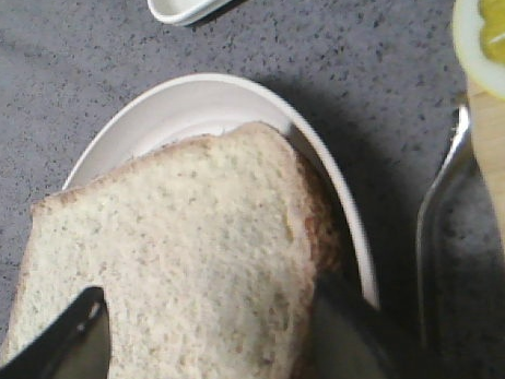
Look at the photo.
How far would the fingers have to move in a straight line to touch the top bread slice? Approx. 2.0 inches.
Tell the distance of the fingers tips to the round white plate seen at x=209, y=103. Approx. 4.6 inches.
